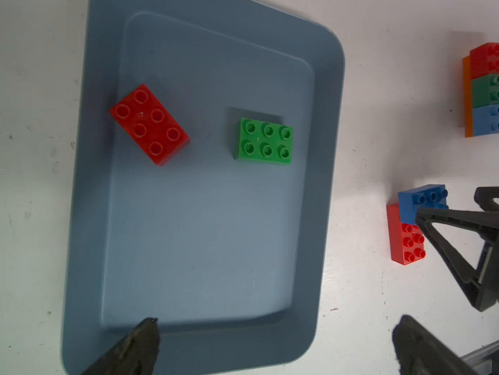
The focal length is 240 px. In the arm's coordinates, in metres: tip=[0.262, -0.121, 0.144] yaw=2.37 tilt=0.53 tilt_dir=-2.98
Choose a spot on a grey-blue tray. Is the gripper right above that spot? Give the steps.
Grey-blue tray: at (200, 241)
Where the gripper would land: (231, 242)
Error right in the image ≈ -0.028 m
Error up in the image ≈ 0.004 m
Image right, in the arm's axes = (cos(yaw), sin(yaw)) = (cos(2.37), sin(2.37)) = (-0.717, 0.697)
Image up, in the arm's axes = (-sin(yaw), cos(yaw)) = (-0.697, -0.717)
Move = error right × image right + error up × image up = -0.028 × (-0.717, 0.697) + 0.004 × (-0.697, -0.717) = (0.017, -0.022) m
Target = tip + move = (0.262, -0.121) + (0.017, -0.022) = (0.279, -0.143) m
Length of the move = √(0.017² + (-0.022)²) = 0.028 m
Lined up (within 0.02 m)? 0.028 ≥ 0.02, so no
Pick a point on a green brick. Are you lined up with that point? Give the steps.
Green brick: at (265, 141)
Where the gripper would land: (231, 242)
Error right in the image ≈ 0.027 m
Error up in the image ≈ 0.087 m
Image right, in the arm's axes = (cos(yaw), sin(yaw)) = (cos(2.37), sin(2.37)) = (-0.717, 0.697)
Image up, in the arm's axes = (-sin(yaw), cos(yaw)) = (-0.697, -0.717)
Move = error right × image right + error up × image up = 0.027 × (-0.717, 0.697) + 0.087 × (-0.697, -0.717) = (-0.080, -0.044) m
Target = tip + move = (0.262, -0.121) + (-0.080, -0.044) = (0.182, -0.165) m
Length of the move = √((-0.080)² + (-0.044)²) = 0.091 m
Lined up (within 0.02 m)? 0.091 ≥ 0.02, so no
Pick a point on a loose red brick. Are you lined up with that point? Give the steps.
Loose red brick: at (148, 123)
Where the gripper would land: (231, 242)
Error right in the image ≈ -0.062 m
Error up in the image ≈ 0.094 m
Image right, in the arm's axes = (cos(yaw), sin(yaw)) = (cos(2.37), sin(2.37)) = (-0.717, 0.697)
Image up, in the arm's axes = (-sin(yaw), cos(yaw)) = (-0.697, -0.717)
Move = error right × image right + error up × image up = -0.062 × (-0.717, 0.697) + 0.094 × (-0.697, -0.717) = (-0.021, -0.111) m
Target = tip + move = (0.262, -0.121) + (-0.021, -0.111) = (0.241, -0.232) m
Length of the move = √((-0.021)² + (-0.111)²) = 0.113 m
Lined up (within 0.02 m)? 0.113 ≥ 0.02, so no
